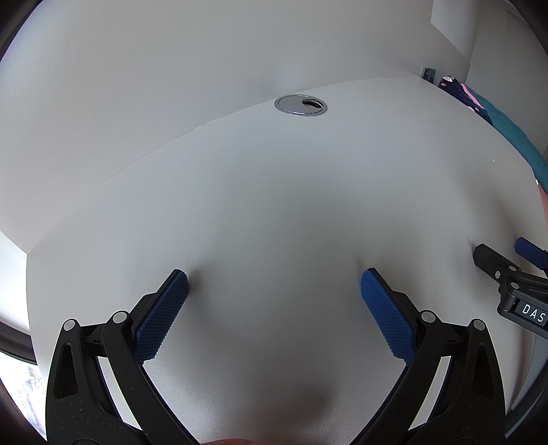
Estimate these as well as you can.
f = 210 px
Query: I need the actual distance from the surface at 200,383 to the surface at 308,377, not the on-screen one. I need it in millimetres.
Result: ~52 millimetres
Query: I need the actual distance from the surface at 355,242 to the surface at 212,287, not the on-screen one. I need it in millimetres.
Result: ~83 millimetres
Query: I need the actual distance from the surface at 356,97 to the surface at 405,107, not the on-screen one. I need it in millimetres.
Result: ~83 millimetres
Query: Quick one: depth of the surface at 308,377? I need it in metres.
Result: ~0.077 metres
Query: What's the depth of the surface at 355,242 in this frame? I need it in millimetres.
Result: ~117 millimetres
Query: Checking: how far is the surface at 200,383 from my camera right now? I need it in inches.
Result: ~2.9 inches
